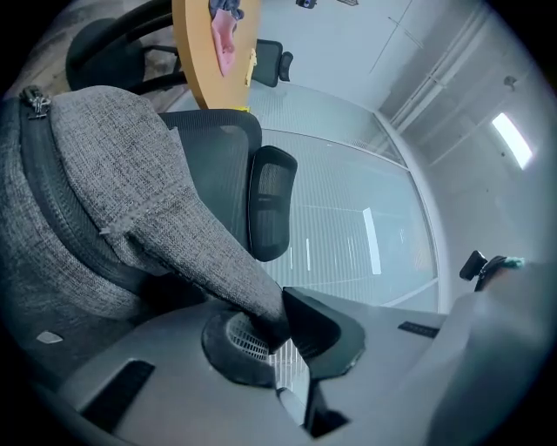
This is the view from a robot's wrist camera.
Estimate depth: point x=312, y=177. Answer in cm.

71.3 centimeters or so.

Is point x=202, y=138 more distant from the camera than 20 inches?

no

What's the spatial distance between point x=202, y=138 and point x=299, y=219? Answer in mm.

About 498 millimeters, straight-line.

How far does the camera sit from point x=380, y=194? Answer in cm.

It's about 78.7 centimeters away.

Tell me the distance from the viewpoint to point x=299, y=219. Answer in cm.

62.0 centimeters from the camera.

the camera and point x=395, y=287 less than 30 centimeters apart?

no

